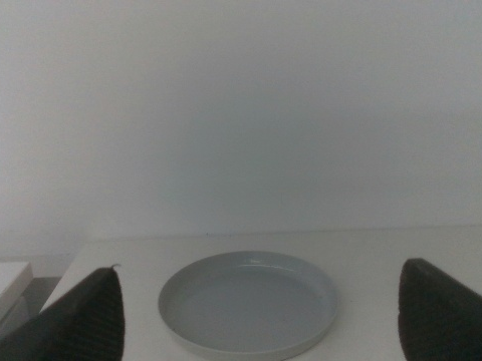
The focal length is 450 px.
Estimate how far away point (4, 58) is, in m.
0.56
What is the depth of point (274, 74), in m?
0.58
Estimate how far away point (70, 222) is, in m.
0.64
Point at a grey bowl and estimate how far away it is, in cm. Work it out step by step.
Pixel: (249, 301)
Endpoints: (159, 306), (336, 306)
Span in pixels = 336 - 159 = 177 px
Real span ≈ 18.1 cm
Distance from the camera = focal length · real span / span in pixels = 450 · 18.1 / 177 = 46.0 cm
